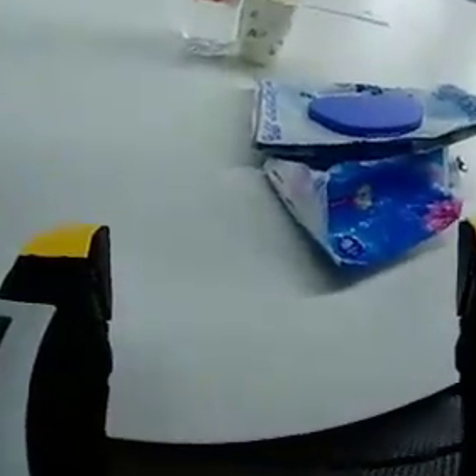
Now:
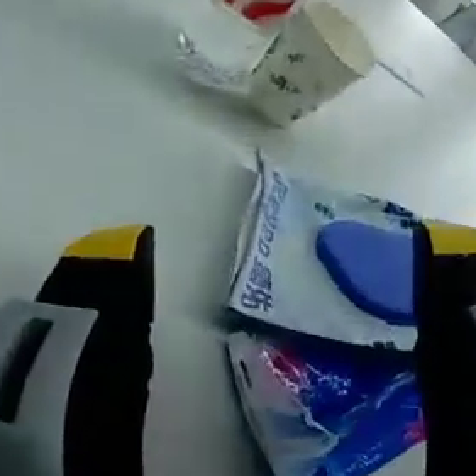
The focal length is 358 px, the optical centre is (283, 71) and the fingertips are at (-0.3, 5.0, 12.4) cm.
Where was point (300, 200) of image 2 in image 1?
[289, 94]
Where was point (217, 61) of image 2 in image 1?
[211, 38]
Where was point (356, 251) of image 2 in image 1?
[338, 109]
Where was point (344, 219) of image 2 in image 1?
[324, 97]
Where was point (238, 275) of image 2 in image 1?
[257, 129]
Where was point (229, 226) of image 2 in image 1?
[244, 114]
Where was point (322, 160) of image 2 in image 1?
[304, 75]
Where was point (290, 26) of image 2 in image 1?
out of view
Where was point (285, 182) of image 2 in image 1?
[276, 87]
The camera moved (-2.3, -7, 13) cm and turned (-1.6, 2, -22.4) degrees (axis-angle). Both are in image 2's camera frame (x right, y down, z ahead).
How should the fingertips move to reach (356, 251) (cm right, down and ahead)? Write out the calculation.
Same point in image 1: (338, 109)
Lens distortion: too large to triangulate
Estimated depth ≈ 18.9 cm
Right of the camera ≈ 4.3 cm
Down from the camera ≈ 10.6 cm
Offset = (right, down, depth) − fingertips = (4.3, 10.6, 18.9) − (-0.3, 5.0, 12.4) = (4.6, 5.6, 6.5) cm
Between the fingers? no
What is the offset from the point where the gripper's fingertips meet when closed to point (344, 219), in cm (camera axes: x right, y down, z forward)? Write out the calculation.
Same point in image 1: (324, 97)
Lens distortion: too large to triangulate
Estimated depth ≈ 21.5 cm
Right of the camera ≈ 3.9 cm
Down from the camera ≈ 9.5 cm
Offset = (right, down, depth) − fingertips = (3.9, 9.5, 21.5) − (-0.3, 5.0, 12.4) = (4.2, 4.5, 9.1) cm
Between the fingers? no
